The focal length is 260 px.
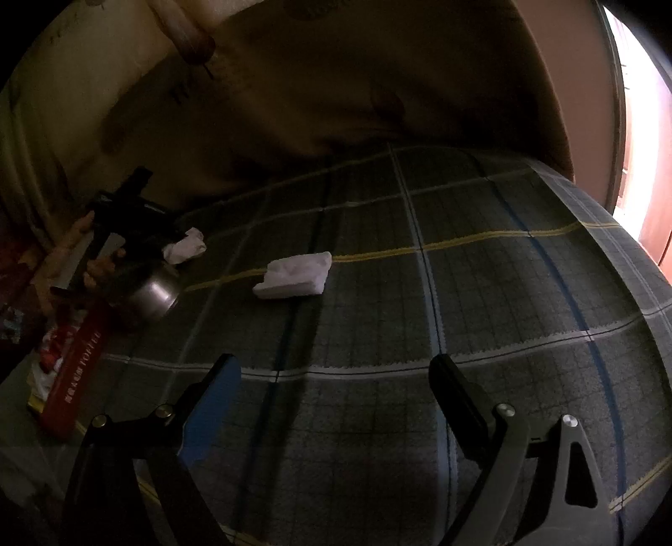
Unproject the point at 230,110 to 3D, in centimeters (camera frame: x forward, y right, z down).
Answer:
(33.9, -18.6, -29.2)

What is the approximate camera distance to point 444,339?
14.9 centimetres

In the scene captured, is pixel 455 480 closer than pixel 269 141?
Yes

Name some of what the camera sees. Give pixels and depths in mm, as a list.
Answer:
- steel cup (153, 289): 261 mm
- crumpled tissue (184, 248): 328 mm
- folded cloth (293, 275): 215 mm

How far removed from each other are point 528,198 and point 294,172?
36.9 cm

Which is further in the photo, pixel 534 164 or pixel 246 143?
pixel 246 143

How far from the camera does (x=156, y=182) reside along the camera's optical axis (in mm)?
436

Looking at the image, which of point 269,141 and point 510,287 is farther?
point 269,141

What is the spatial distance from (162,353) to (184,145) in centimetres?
41.1

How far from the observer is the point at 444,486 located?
8.9 centimetres

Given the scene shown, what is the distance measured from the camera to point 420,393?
0.130 meters

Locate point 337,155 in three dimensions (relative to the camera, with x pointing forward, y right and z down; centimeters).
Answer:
(41.1, -0.6, -22.1)

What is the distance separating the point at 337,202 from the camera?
312mm

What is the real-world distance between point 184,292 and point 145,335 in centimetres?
7.4

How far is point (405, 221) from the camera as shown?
0.246 metres

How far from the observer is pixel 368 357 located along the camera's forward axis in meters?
0.156

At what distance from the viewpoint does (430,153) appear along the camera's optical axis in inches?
13.84

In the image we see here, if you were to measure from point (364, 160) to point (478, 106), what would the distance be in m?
0.228
